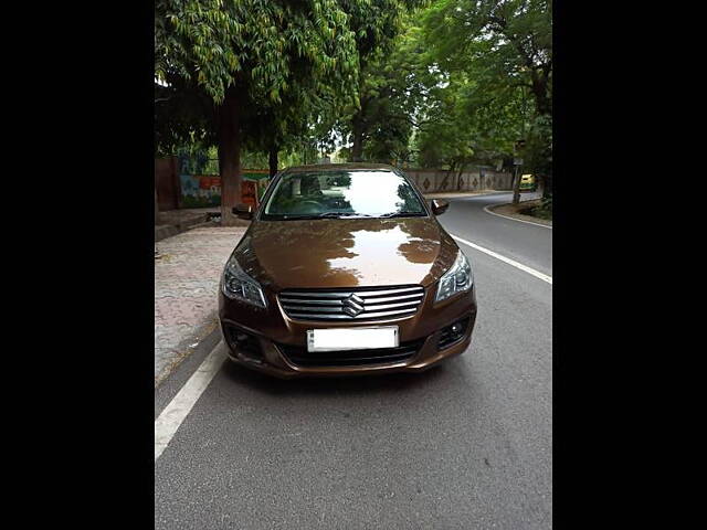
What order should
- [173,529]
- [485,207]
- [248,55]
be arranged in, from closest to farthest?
1. [173,529]
2. [248,55]
3. [485,207]

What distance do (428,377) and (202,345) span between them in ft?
6.08

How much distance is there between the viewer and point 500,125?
22.0 metres

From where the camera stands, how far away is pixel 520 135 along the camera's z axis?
80.0ft

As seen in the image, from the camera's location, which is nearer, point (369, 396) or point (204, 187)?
point (369, 396)

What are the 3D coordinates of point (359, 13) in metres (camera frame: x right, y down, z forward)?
(0.12, -4.89, 8.63)

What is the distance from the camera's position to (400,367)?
2.52m

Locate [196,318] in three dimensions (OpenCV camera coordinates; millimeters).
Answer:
(-1498, 510, 4219)

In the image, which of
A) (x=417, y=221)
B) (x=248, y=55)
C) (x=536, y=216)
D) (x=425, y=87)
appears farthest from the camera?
(x=425, y=87)

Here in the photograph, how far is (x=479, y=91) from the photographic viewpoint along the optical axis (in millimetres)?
18312

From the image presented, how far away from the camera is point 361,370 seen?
2.47 m

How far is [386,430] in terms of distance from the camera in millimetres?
2324

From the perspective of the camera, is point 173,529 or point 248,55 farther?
point 248,55

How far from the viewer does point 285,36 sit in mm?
6703

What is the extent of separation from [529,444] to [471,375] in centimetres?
75

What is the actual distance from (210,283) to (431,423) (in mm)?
3904

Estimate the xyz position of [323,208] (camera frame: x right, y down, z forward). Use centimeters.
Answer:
(-25, -47, 364)

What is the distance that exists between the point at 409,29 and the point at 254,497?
76.7 ft

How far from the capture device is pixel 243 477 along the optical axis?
197cm

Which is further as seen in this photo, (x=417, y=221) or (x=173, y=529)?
(x=417, y=221)

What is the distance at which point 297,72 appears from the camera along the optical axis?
26.2ft

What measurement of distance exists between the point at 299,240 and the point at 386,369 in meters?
1.04

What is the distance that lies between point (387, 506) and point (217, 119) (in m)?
10.9
